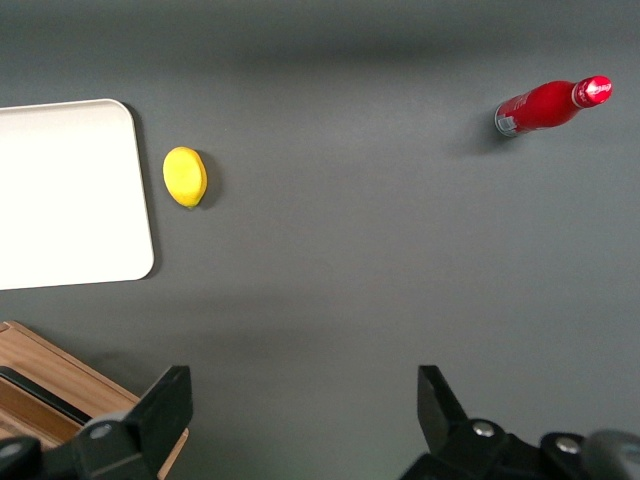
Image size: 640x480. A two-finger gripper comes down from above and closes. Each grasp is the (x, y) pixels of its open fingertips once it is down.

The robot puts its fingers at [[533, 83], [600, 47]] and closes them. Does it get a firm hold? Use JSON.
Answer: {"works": false, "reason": "misses"}

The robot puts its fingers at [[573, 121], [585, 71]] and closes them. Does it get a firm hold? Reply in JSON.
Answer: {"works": true}

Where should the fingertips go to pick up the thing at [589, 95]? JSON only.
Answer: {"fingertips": [[569, 129], [570, 65]]}

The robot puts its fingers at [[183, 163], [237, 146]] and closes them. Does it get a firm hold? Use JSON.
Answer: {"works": false, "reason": "finger_hits_object"}

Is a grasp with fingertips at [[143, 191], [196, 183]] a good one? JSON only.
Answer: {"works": false, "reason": "finger_hits_object"}

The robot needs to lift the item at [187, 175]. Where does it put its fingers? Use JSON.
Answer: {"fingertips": [[160, 172], [217, 189]]}

